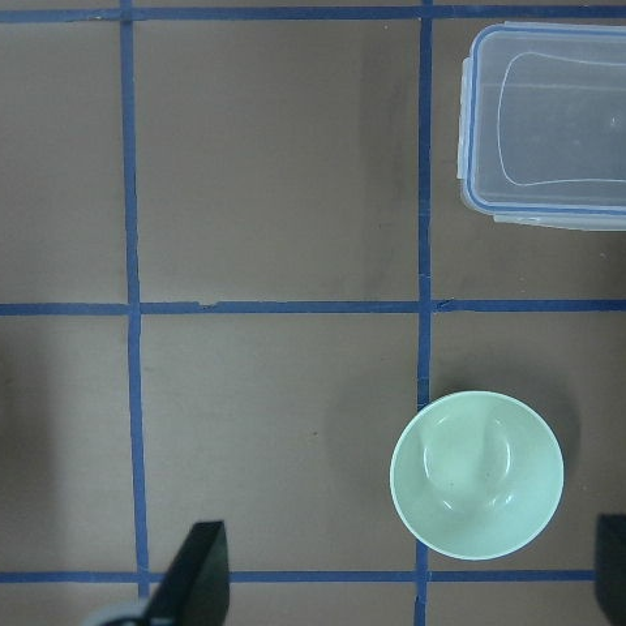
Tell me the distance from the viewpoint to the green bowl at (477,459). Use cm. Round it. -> 52
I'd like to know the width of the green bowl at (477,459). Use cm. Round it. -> 13
